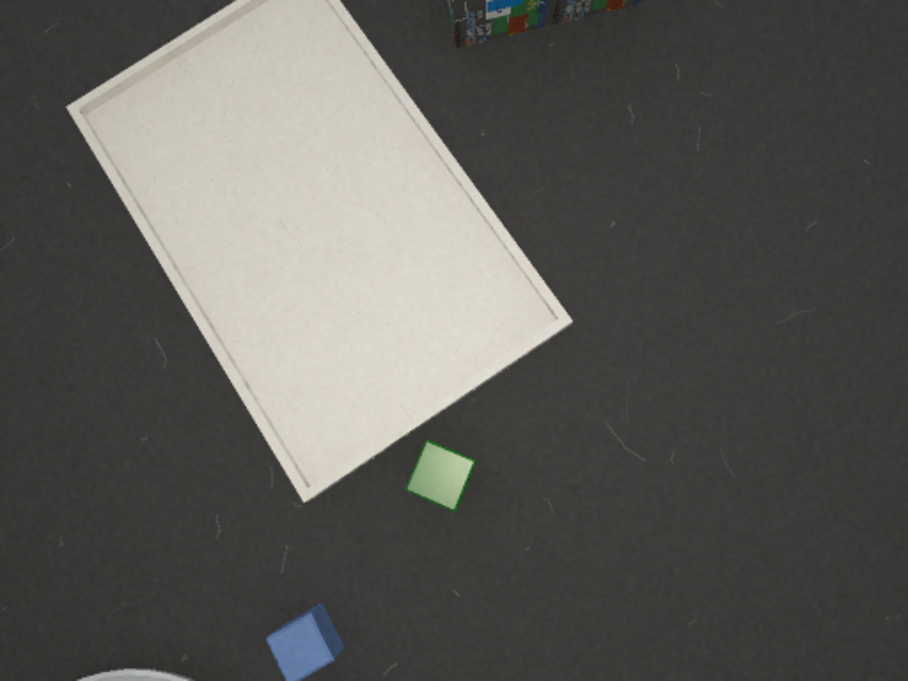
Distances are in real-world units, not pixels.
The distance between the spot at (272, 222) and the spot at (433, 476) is 185 mm.
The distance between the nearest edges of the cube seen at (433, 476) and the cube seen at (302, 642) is 79 mm.
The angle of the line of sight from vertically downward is 11 deg.
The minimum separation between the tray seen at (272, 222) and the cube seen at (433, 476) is 10 mm.
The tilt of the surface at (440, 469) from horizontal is 0 deg.
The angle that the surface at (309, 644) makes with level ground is 1 deg.
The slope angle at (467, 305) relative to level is 0 deg.
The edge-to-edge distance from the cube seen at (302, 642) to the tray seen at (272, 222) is 55 mm.
